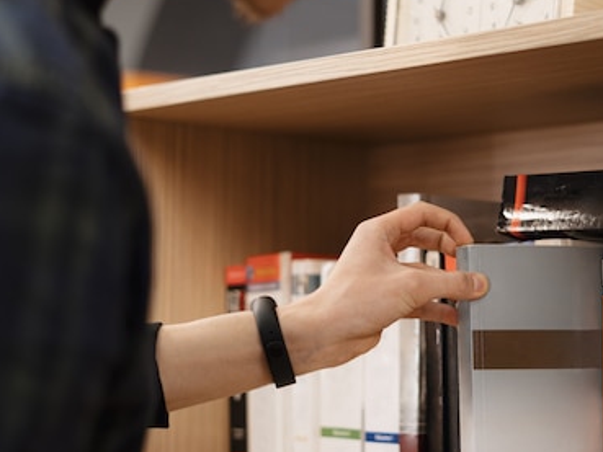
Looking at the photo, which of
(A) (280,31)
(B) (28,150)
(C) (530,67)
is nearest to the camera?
(B) (28,150)

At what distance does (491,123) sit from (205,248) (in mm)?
386

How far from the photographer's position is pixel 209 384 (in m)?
1.20

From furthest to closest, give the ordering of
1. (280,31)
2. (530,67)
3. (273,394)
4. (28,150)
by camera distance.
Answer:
(280,31), (273,394), (530,67), (28,150)

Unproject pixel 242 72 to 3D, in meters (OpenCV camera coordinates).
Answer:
(-0.06, -0.16, 1.39)

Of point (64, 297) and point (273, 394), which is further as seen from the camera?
point (273, 394)

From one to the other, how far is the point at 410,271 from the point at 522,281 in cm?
10

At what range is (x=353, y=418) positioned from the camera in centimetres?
151

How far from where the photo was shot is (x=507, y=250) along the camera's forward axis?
1208mm

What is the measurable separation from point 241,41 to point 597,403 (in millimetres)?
3430

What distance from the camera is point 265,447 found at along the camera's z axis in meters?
1.59

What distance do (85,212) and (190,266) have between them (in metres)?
1.13

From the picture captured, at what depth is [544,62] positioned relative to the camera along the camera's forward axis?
3.84 feet

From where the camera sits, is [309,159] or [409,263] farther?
[309,159]

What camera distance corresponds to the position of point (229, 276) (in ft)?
5.43

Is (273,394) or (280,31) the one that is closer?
(273,394)

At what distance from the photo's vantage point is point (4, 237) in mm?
505

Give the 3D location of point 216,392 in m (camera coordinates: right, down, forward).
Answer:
(-0.08, 0.15, 1.21)

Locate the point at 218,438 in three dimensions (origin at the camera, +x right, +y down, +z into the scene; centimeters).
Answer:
(-10, 26, 166)

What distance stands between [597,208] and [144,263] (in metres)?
0.73

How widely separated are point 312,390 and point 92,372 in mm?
1035

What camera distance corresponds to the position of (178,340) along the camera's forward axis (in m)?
1.20

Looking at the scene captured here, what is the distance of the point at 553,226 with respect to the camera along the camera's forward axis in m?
1.25
